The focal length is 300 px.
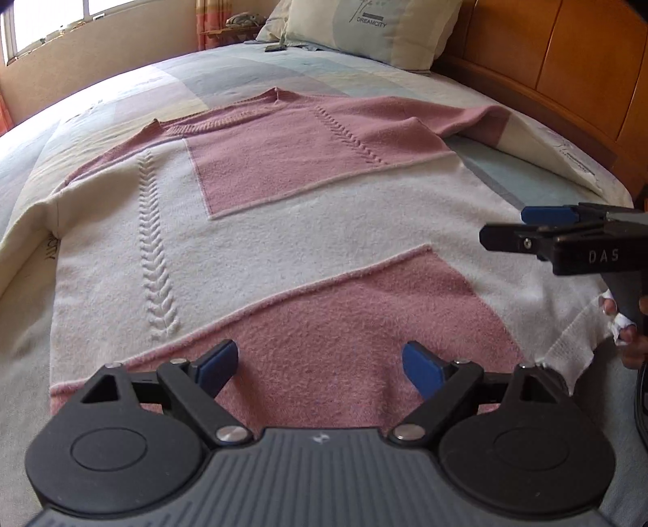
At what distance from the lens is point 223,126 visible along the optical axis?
0.357 meters

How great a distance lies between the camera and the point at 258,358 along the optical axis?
0.160 meters

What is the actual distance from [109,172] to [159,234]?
0.411ft

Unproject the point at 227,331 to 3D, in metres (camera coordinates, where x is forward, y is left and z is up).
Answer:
(0.169, 0.055, -0.033)

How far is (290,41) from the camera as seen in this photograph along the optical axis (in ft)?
3.234

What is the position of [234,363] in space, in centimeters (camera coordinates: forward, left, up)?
(14.3, 4.3, -4.4)

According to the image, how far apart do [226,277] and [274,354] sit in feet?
0.215

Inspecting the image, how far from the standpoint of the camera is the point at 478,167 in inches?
13.02

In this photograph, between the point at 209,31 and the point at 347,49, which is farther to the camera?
the point at 209,31

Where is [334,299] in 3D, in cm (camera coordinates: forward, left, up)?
(18.8, -0.9, -1.5)

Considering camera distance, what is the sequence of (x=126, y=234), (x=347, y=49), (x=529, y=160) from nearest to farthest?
(x=126, y=234), (x=529, y=160), (x=347, y=49)

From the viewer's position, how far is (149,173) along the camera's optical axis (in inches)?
11.10

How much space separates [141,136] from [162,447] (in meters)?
0.431

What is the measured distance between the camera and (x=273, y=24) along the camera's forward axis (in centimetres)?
112.4

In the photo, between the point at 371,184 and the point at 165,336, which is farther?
the point at 371,184

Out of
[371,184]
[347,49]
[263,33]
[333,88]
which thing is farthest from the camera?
[263,33]

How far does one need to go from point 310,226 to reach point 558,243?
0.176 meters

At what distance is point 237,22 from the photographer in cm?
127.3

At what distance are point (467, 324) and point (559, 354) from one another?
0.084 metres

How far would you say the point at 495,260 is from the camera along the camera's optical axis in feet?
0.722

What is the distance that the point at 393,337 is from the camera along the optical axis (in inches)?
6.79

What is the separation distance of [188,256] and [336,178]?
14.9cm

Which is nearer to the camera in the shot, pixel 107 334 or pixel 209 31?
pixel 107 334
